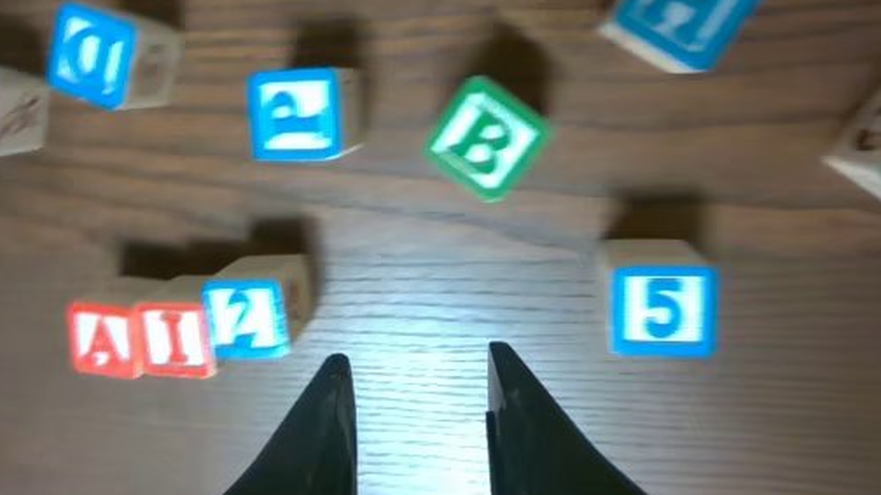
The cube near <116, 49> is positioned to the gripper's left.
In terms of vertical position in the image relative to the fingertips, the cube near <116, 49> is further up.
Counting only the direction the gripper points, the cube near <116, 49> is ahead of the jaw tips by 12 centimetres.
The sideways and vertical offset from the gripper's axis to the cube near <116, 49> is 10 centimetres to the left and 3 centimetres up.
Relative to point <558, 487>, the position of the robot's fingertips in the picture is higher.
